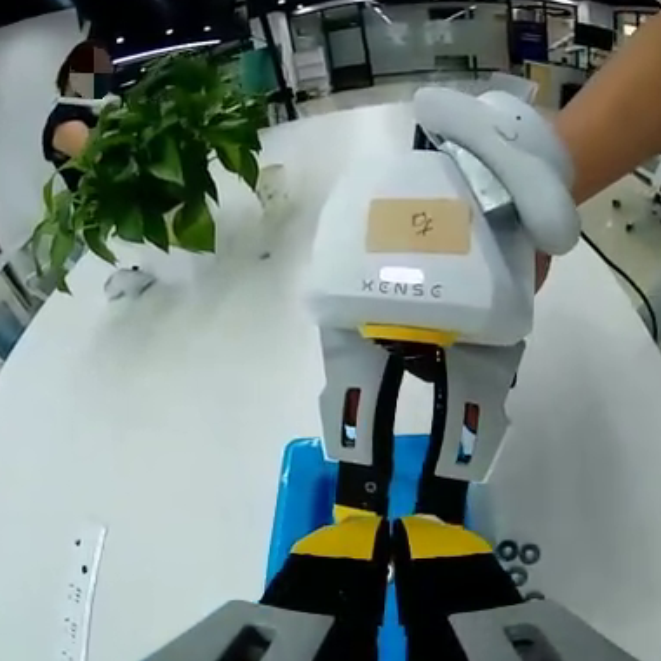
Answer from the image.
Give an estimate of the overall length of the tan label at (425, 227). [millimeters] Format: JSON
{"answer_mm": 25}
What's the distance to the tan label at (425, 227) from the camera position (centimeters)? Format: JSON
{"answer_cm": 8.5}
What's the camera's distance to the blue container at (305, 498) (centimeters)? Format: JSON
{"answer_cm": 24.7}
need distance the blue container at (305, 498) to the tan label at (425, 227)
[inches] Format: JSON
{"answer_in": 8.8}
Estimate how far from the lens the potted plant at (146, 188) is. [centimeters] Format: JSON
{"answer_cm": 34.5}
